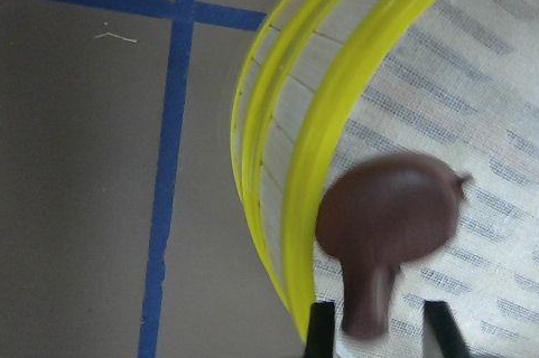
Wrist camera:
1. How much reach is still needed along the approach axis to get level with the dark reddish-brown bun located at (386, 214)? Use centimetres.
0.6 centimetres more.
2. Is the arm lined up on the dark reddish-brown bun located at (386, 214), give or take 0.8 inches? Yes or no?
No
